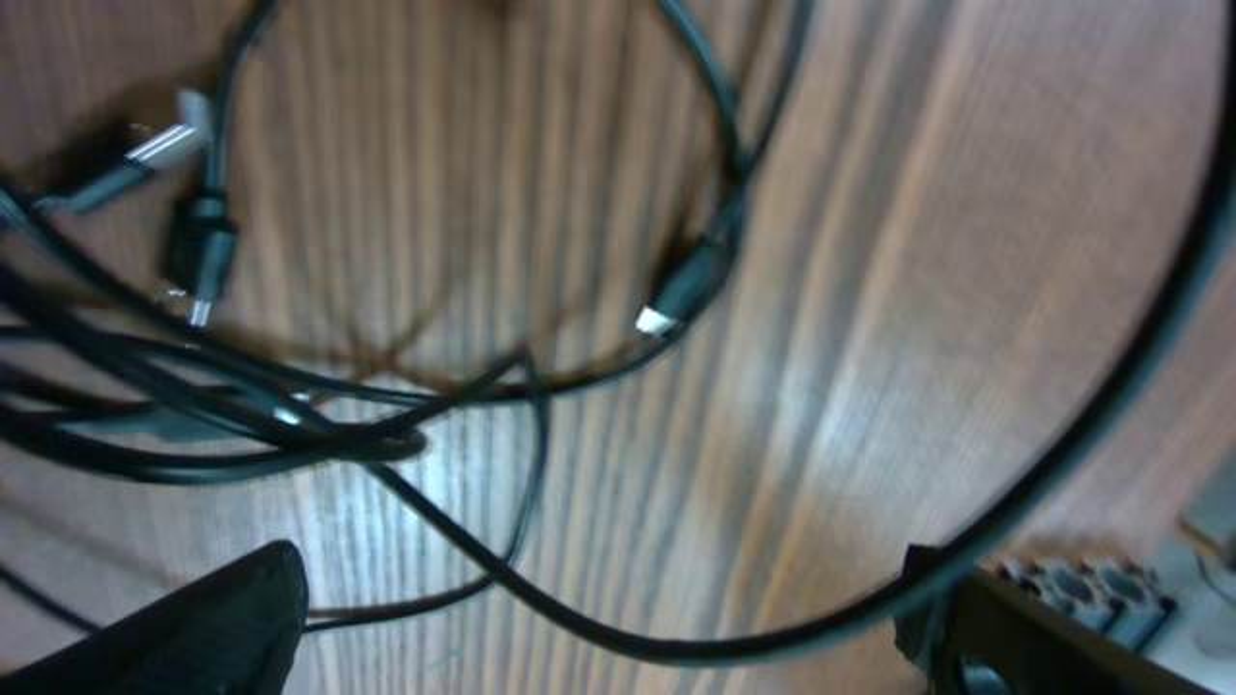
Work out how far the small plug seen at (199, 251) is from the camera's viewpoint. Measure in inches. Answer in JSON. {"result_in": 5.1}
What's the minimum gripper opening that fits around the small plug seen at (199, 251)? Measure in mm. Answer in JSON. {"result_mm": 14}
